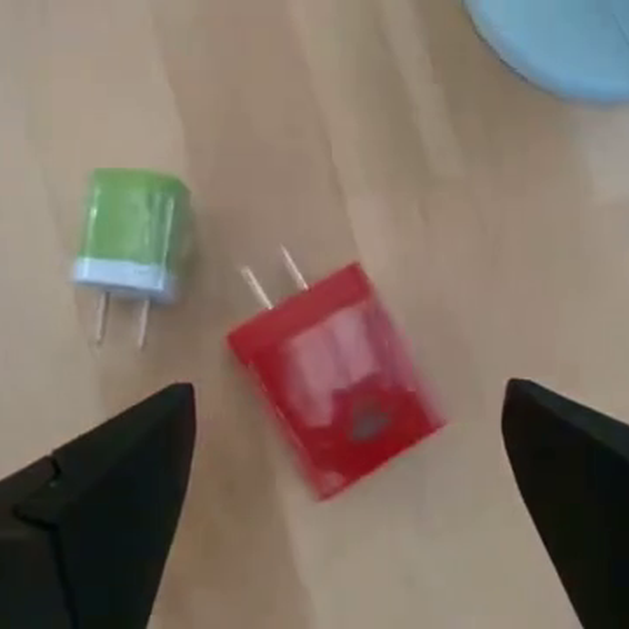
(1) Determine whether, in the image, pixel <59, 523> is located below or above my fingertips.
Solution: In the image, pixel <59, 523> is below the fingertips.
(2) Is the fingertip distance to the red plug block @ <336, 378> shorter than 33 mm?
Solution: no
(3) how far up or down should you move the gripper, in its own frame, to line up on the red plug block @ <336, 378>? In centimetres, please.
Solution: The TCP, moving up or down in the tool frame to center on the red plug block @ <336, 378>, needs to go 2 cm down.
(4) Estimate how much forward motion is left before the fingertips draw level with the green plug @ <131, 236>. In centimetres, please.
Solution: Looks like 6 cm.
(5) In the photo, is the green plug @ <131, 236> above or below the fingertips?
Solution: In the photo, the green plug @ <131, 236> is above the fingertips.
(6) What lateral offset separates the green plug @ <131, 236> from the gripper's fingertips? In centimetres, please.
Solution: For the green plug @ <131, 236>: 6 cm to the left.
